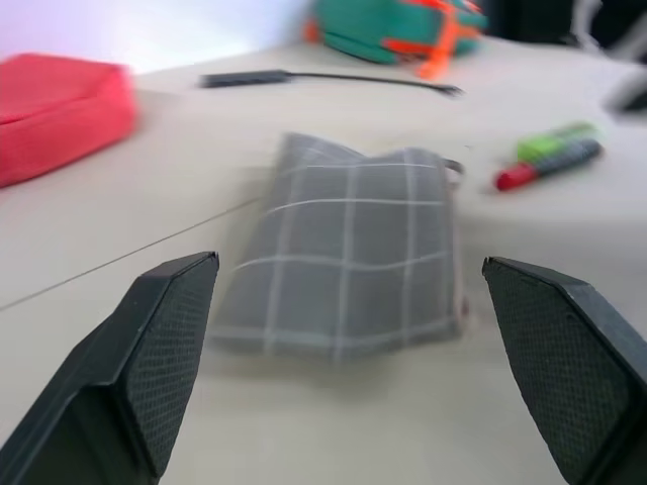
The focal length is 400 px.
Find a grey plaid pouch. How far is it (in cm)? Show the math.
Position in the image: (345, 275)
Edges: (251, 241), (456, 260)
Apparent size = sqrt((456 - 251)^2 + (260 - 241)^2) = 206 px
Real size: about 10.8 cm
Depth = focal length * real size / apparent size = 400 * 10.8 / 206 = 21.0 cm
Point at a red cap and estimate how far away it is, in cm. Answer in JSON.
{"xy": [522, 174], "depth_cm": 30.3}
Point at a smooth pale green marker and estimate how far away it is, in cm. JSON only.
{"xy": [542, 146], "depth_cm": 33.1}
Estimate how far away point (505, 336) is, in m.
0.091
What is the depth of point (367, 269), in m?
0.196
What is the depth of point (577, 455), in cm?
6.5
